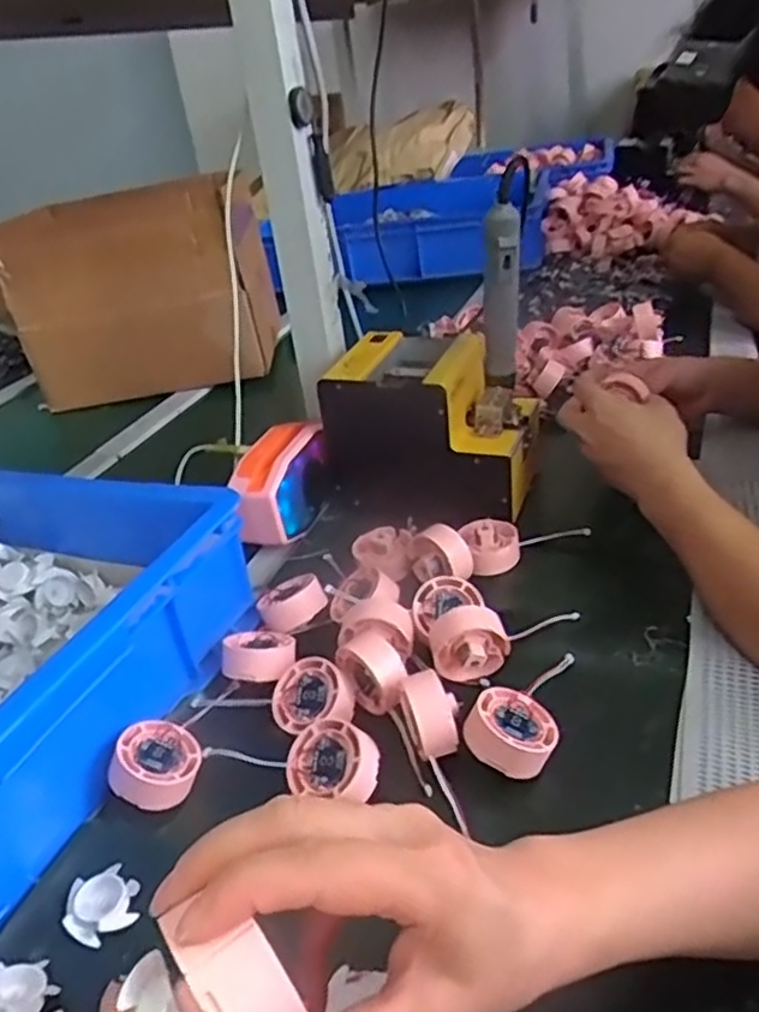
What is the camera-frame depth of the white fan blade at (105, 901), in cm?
44.0
